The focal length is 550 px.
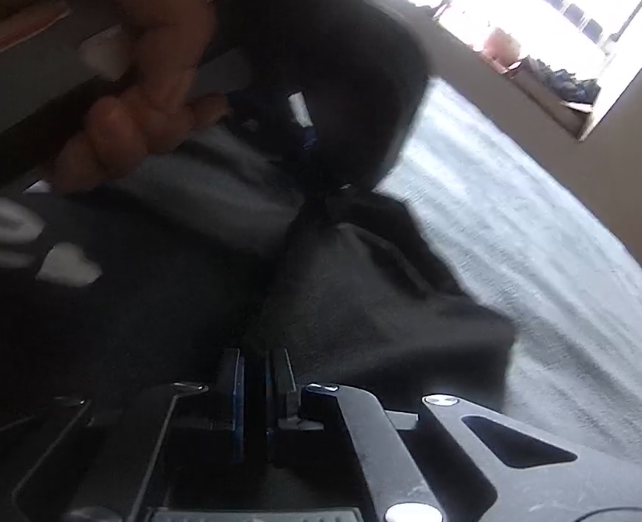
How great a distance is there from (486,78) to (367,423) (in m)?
2.036

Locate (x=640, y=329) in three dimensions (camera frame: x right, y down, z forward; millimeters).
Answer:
(418, 92, 625)

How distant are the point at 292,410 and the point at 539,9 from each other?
2610 mm

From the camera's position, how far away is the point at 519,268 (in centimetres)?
44.4

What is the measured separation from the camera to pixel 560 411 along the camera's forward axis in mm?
285

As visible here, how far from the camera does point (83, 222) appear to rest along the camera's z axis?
16.4 centimetres

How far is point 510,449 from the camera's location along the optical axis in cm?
8.0

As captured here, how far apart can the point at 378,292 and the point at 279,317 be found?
89 mm

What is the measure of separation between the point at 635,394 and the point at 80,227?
17.24 inches

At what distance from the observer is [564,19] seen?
218.0cm

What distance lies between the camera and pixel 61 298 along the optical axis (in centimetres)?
14.1

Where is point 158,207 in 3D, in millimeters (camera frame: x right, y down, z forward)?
(-58, -19, 192)

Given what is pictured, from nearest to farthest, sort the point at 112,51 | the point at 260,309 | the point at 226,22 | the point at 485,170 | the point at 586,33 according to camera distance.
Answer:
1. the point at 112,51
2. the point at 226,22
3. the point at 260,309
4. the point at 485,170
5. the point at 586,33

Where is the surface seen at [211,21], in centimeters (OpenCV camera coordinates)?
(-2.6, -5.9, 12.4)

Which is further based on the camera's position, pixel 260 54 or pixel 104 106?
pixel 260 54

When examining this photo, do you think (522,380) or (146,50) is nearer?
(146,50)

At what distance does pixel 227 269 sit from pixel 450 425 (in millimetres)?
123

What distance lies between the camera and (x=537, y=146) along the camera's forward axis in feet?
6.218

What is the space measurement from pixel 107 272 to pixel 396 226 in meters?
0.188

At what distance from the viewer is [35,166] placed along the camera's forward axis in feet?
0.387

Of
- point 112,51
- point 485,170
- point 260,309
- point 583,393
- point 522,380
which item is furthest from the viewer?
point 485,170

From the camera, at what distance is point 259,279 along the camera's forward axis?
19.8 cm
